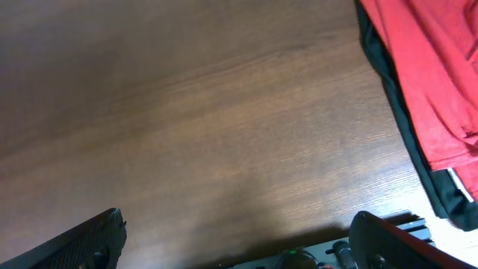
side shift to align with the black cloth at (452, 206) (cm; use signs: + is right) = 31
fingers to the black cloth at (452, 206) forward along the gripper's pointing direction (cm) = 21
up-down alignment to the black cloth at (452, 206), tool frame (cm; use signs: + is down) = 17
